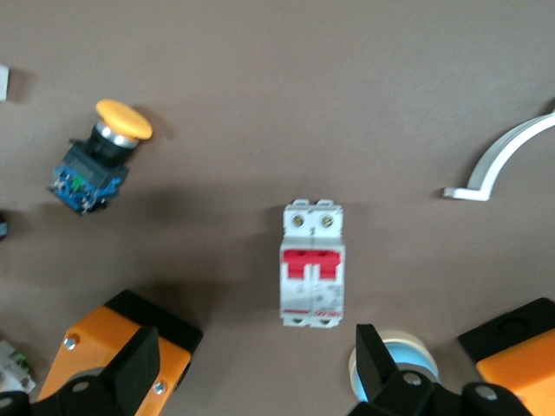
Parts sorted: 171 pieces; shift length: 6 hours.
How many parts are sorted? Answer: 171 pieces have been sorted.
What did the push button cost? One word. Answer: Unknown
Up-down offset from the TCP line to the circuit breaker @ (312, 264), per the wrist camera, in m? Answer: 0.027 up
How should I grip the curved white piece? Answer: Grip it gently across its narrow width so it doesn't bend or slip.
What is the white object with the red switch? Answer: It is a circuit breaker.
